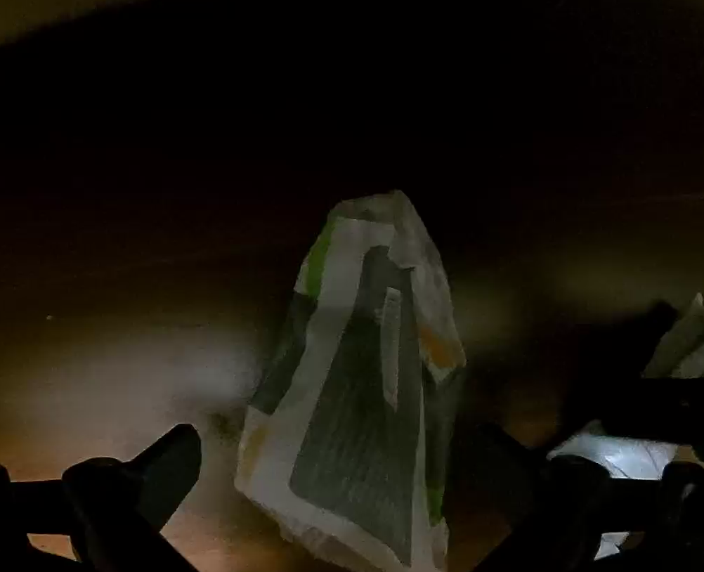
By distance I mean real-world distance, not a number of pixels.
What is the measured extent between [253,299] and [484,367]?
0.288ft

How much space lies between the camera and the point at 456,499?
185 mm

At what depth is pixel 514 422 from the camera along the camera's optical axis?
7.39 inches

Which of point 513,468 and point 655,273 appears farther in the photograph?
point 655,273

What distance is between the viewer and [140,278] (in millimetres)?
182

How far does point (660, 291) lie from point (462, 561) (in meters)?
0.14

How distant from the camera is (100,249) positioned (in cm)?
18.2

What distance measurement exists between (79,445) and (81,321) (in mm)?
48

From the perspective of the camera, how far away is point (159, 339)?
182mm

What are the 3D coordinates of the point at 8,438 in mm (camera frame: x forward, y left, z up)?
(173, 139, -60)

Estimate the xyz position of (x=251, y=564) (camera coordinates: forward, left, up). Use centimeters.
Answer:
(17.7, 3.8, -10.5)

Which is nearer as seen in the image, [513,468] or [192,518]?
[513,468]

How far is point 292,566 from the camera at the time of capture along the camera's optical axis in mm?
179

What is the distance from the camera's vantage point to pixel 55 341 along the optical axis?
17.9 cm

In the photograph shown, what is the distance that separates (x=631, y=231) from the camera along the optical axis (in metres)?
0.20

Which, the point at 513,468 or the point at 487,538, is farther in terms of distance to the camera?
the point at 487,538

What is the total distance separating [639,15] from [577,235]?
12.7cm

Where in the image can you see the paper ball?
(693,336)
